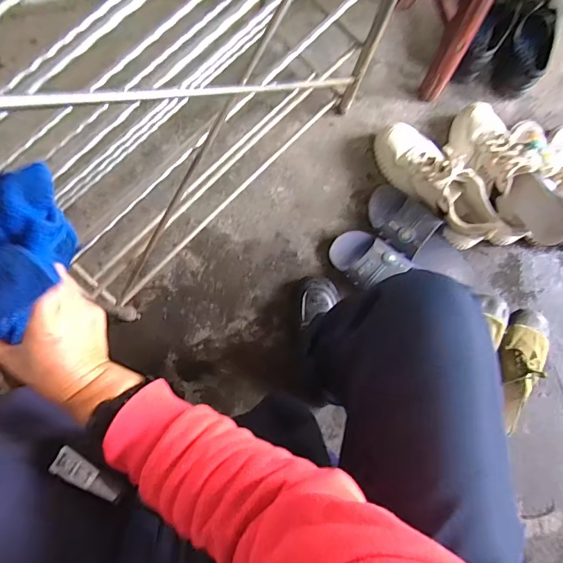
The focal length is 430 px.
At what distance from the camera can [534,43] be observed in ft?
2.88

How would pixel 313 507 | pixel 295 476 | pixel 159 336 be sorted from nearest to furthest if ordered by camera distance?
pixel 313 507, pixel 295 476, pixel 159 336

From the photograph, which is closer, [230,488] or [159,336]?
[230,488]

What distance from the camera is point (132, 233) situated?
31.52 inches

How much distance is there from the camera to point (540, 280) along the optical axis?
89.0 centimetres

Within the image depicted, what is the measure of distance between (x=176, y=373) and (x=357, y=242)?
417mm

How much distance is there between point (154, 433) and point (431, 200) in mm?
645

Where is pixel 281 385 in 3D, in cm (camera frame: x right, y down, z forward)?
(-0.1, 19.5, 79.7)

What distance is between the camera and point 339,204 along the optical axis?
85.0 centimetres

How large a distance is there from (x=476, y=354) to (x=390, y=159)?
54.3 centimetres

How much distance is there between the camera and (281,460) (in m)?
0.32

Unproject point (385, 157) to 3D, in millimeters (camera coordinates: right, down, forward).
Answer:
(203, -244, 837)

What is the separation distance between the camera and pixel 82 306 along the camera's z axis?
365 mm

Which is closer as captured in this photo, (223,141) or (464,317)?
(464,317)

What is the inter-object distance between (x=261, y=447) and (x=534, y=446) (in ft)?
2.47

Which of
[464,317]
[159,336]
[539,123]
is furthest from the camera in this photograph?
[539,123]

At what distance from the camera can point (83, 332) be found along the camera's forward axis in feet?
1.20

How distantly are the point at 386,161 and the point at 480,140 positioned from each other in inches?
7.52

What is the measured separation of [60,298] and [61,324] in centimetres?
2.2

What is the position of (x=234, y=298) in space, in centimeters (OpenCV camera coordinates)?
(-9.0, 3.2, 80.9)

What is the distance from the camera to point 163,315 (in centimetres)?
79.4

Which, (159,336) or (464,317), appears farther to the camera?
(159,336)

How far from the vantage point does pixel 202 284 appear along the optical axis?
2.643ft
